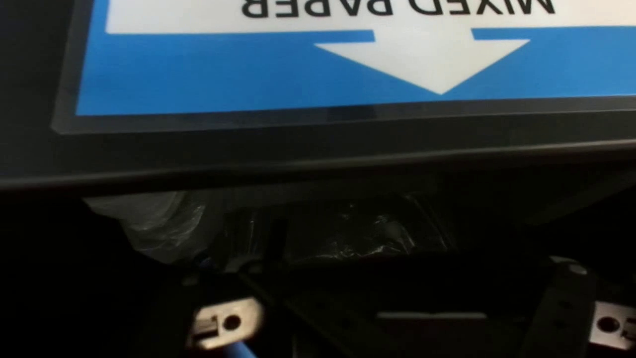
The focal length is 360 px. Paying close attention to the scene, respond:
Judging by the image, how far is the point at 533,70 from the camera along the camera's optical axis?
6.39 inches

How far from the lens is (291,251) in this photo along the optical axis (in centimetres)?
51.1

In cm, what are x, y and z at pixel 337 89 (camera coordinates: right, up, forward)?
(0.7, 3.8, 15.1)

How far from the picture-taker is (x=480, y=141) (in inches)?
5.80

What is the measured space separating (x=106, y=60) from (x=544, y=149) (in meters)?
0.182

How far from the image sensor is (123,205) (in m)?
0.214

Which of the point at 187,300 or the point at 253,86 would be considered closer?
the point at 187,300

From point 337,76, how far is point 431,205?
43.6 centimetres

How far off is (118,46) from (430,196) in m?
0.483

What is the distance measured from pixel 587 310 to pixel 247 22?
156 mm

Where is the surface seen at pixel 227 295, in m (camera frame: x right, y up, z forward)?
(-0.028, -0.035, 0.110)

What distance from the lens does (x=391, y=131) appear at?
0.146 metres

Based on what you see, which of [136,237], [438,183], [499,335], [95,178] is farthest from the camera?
[438,183]

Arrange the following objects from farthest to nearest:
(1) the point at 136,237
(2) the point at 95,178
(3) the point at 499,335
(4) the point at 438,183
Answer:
(4) the point at 438,183 > (1) the point at 136,237 > (2) the point at 95,178 > (3) the point at 499,335

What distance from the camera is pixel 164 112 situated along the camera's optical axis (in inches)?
5.59

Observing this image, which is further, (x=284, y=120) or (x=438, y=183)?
(x=438, y=183)

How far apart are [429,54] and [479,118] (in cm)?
3.6

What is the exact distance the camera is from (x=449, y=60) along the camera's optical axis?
161 millimetres

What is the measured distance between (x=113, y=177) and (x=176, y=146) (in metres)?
0.025

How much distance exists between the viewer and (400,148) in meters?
0.144

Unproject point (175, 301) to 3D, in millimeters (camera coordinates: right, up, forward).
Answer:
(-38, -32, 97)

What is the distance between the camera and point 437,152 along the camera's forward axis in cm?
14.5

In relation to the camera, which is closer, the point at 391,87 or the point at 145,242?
the point at 391,87
